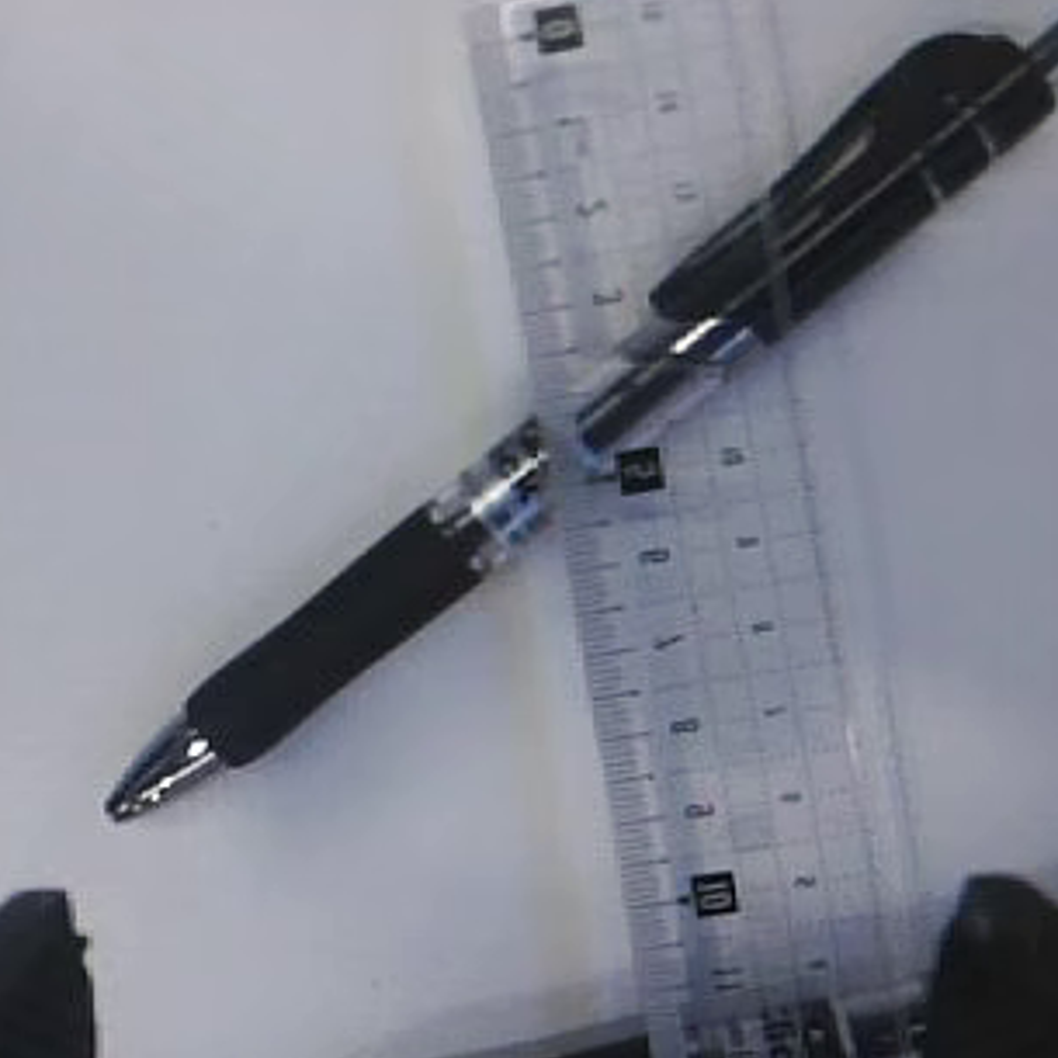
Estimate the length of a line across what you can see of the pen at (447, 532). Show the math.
Physical size ≈ 13.9 cm
Opposite edges: (112, 817), (1022, 45)
Apparent size = sqrt((1022 - 112)^2 + (817 - 45)^2) = 1193 px
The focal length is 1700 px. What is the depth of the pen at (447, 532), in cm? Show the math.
Depth = focal length * physical size / apparent size = 1700 * 13.9 / 1193 = 19.8 cm
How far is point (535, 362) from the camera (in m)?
0.202
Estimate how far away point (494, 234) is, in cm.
20.6
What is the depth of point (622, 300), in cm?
20.2
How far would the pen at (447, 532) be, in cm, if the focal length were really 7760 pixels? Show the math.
Depth = focal length * physical size / apparent size = 7760 * 13.9 / 1193 = 90.4 cm
